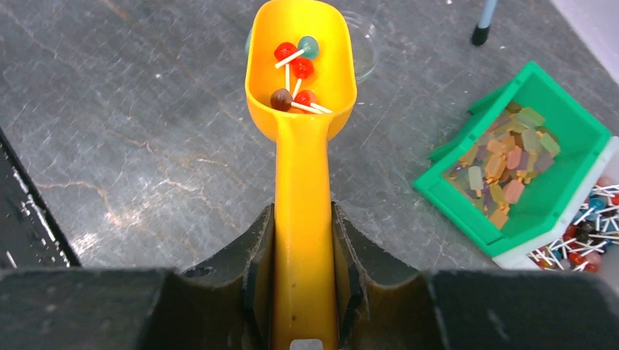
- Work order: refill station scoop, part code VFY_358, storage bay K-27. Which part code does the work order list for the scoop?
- VFY_358
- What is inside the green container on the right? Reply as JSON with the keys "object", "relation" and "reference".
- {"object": "small colourful translucent pieces", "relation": "in", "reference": "green container"}
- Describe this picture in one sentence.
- A black gripper holds a yellow-orange scoop with lollipops in it above a dark grey, marble-like surface, with a green bin of small colourful pieces and a white container of more lollipops to the right.
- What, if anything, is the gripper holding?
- a yellow-orange scoop
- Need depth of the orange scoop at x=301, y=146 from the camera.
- 137 mm.
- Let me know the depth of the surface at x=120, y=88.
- 346 mm.
